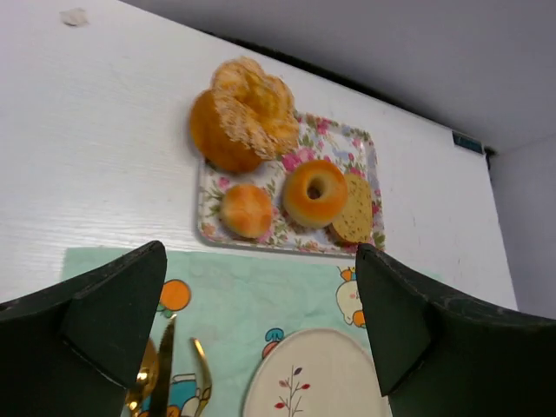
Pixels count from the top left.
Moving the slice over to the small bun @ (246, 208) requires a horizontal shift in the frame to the left.
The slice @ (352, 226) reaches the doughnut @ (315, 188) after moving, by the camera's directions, 0.06 metres left, 0.05 metres up and 0.03 metres back.
